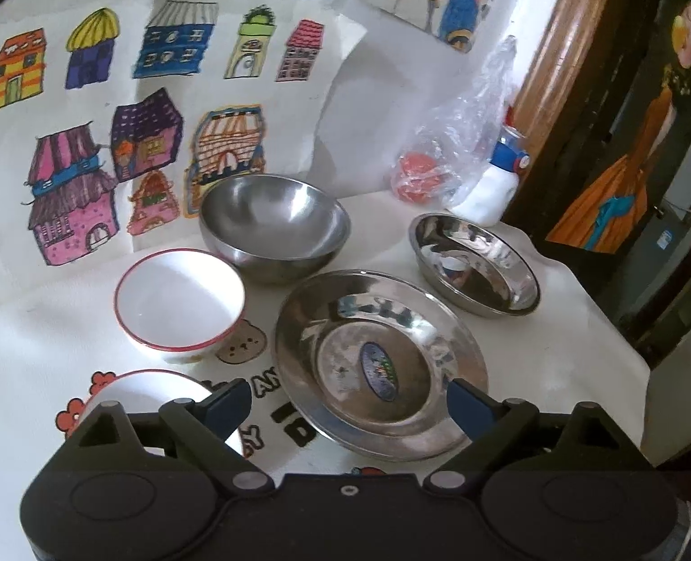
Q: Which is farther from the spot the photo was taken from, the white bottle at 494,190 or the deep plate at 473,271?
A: the white bottle
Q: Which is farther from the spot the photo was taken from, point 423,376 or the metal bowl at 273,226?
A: the metal bowl at 273,226
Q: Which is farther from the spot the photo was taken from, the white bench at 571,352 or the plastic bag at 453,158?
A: the plastic bag
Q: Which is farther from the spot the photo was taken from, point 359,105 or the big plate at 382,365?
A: point 359,105
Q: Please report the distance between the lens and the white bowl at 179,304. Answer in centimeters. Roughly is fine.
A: 23 centimeters
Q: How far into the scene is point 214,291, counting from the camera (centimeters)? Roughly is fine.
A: 23 centimeters
